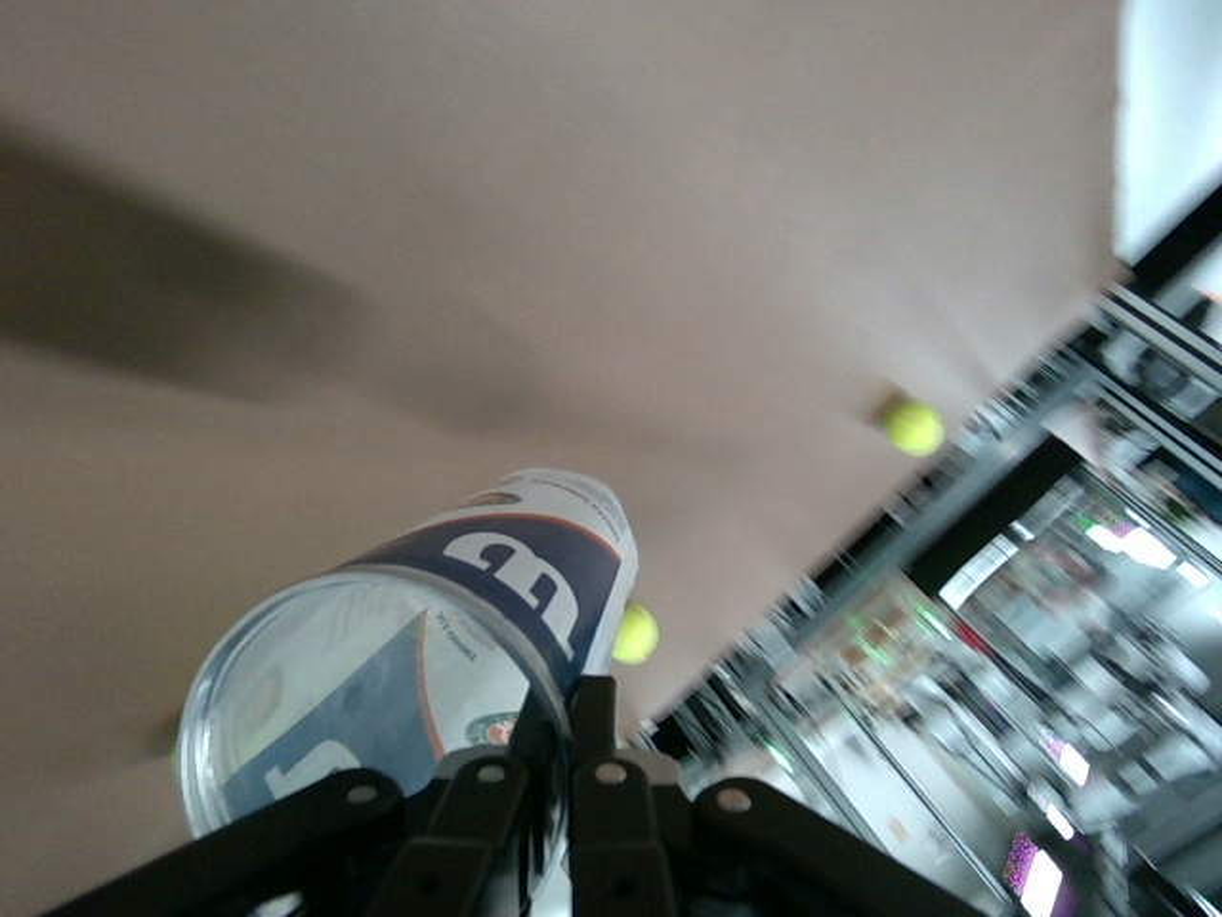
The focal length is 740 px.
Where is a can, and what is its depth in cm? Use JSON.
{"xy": [396, 660], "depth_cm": 19.4}
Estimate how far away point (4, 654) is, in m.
0.394
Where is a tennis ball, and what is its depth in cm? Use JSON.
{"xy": [638, 629], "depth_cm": 87.2}
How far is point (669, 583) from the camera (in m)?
0.952
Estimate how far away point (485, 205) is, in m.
0.371
